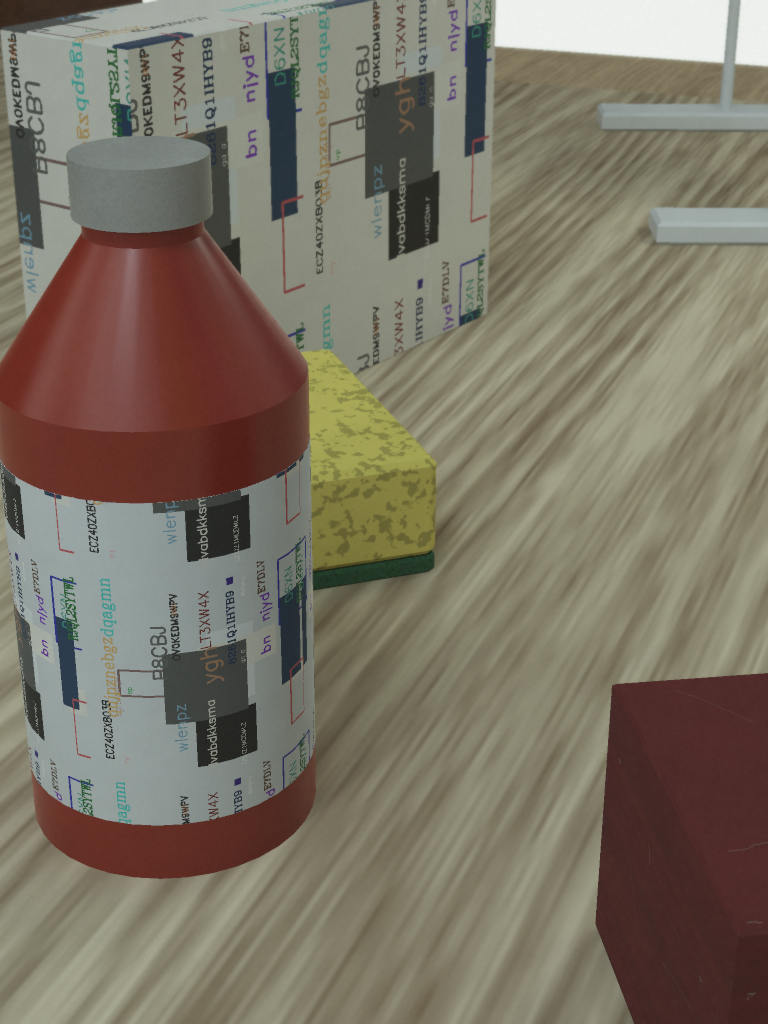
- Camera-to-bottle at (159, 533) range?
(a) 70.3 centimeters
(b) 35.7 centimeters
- b
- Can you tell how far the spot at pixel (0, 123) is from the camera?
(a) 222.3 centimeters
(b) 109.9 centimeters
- b
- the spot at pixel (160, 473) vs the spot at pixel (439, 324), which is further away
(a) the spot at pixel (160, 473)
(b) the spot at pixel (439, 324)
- b
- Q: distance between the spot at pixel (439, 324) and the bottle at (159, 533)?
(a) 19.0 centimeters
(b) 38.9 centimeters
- b
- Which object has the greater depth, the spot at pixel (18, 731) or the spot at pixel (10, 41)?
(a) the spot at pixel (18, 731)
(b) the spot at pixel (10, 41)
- b
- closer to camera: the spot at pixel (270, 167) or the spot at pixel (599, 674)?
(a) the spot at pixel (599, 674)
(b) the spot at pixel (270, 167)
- a
